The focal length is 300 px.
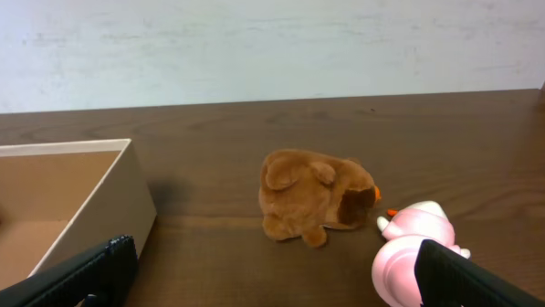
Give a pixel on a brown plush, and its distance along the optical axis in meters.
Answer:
(313, 195), 0.274 meters

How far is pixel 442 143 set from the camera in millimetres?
440

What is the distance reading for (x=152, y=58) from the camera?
1.791ft

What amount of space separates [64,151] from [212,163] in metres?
0.18

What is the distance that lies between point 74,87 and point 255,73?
364mm

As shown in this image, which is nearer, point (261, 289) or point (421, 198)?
point (261, 289)

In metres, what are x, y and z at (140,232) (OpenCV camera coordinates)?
(-0.126, 0.075, 0.281)

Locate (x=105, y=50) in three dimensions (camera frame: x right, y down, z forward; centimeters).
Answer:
(-30.9, -19.0, 54.2)

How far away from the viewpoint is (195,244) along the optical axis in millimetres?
303

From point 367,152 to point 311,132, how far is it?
0.325ft

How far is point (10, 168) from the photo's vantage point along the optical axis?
0.924 ft

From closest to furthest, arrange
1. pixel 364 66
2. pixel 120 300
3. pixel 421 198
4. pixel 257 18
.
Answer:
pixel 120 300
pixel 421 198
pixel 257 18
pixel 364 66

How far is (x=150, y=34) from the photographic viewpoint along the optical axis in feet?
1.72

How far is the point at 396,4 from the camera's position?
1.649 ft

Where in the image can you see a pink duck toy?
(409,258)

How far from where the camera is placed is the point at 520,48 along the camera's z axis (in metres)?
0.55

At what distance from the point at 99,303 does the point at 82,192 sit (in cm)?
26.0

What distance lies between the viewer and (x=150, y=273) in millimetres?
276

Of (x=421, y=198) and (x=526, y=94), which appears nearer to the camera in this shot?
(x=421, y=198)
